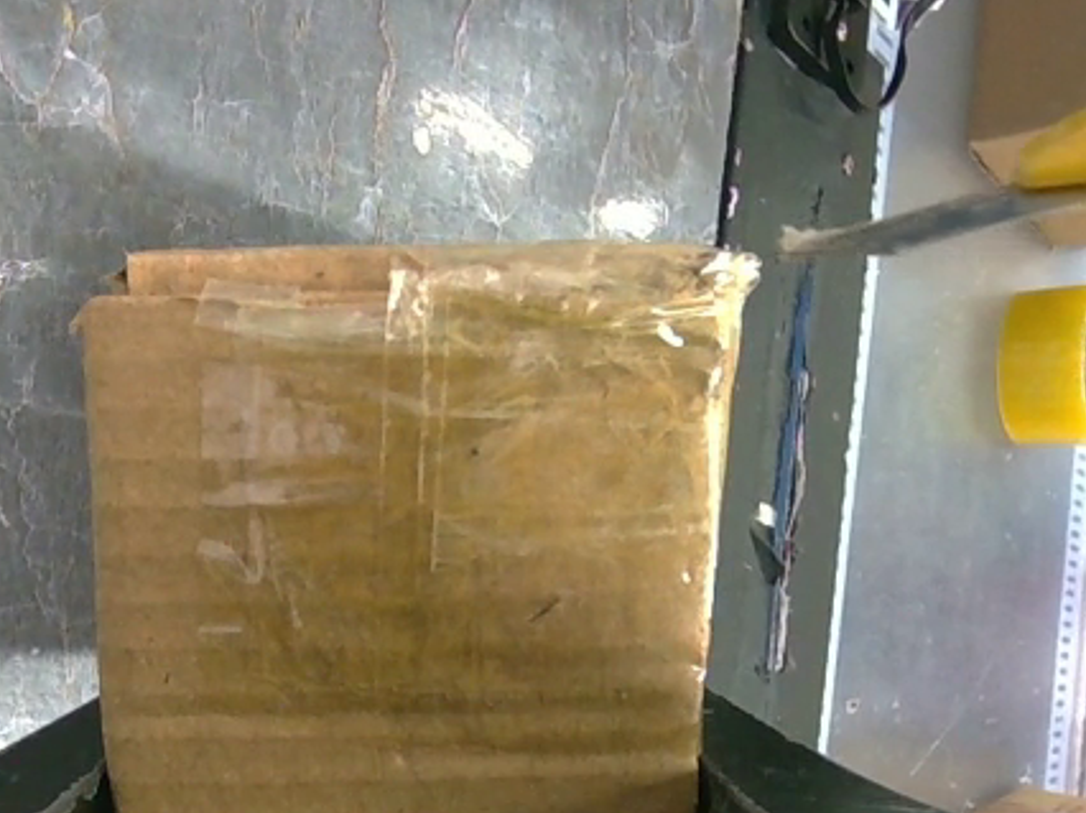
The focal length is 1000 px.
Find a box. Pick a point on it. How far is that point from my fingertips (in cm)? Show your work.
Where the fingertips would meet: at (411, 628), depth ≈ 14.9 cm
Box: at (404, 485), depth ≈ 8.1 cm
Forward = object depth - fingertip depth = 8.1 - 14.9 = -6.8 cm
Right of the fingertips ≈ 0.0 cm
Down from the fingertips ≈ -2.0 cm
Straight-line distance = √(forward² + right² + down²) = √((-6.8)² + 0.0² + (-2.0)²) = 7.1 cm
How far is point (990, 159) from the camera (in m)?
0.542
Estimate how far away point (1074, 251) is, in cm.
67.4
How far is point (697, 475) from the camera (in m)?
0.082
